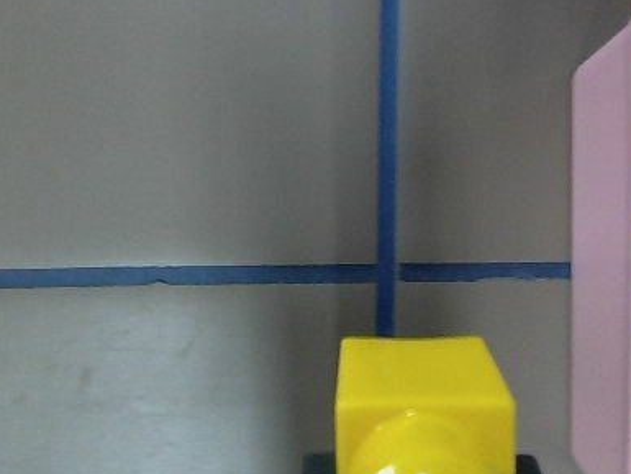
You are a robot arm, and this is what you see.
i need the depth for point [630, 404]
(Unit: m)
0.312 meters.

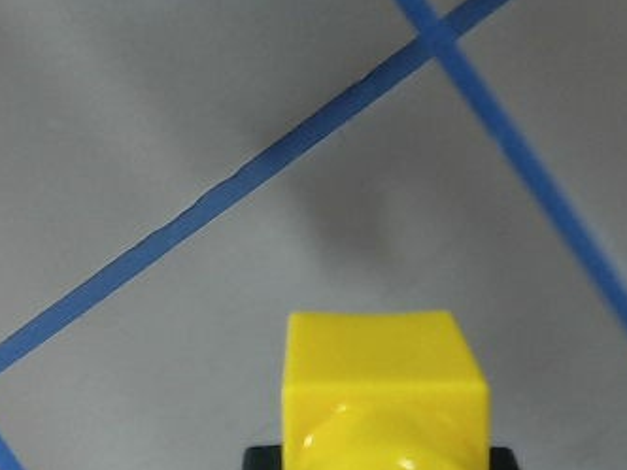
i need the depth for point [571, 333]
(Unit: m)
0.320 meters.

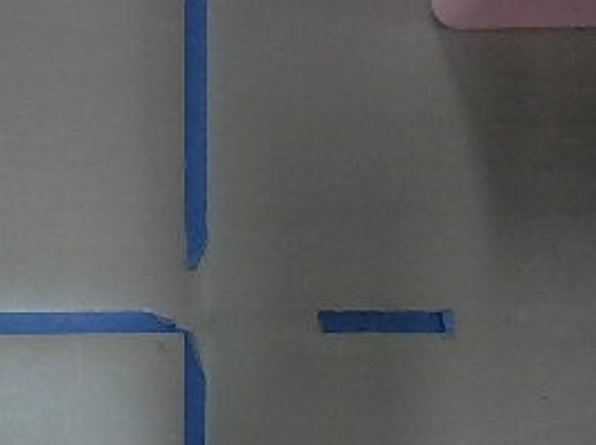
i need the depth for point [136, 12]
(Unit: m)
0.474 meters.

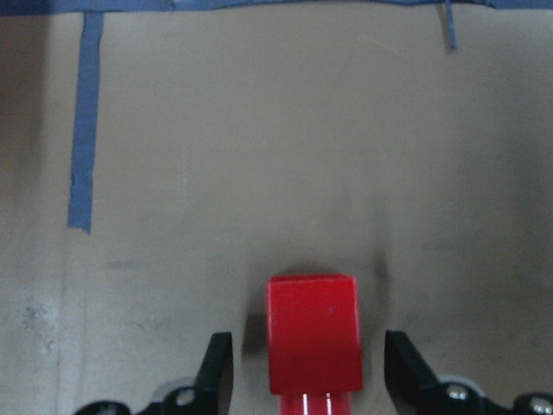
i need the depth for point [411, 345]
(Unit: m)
0.140 meters.

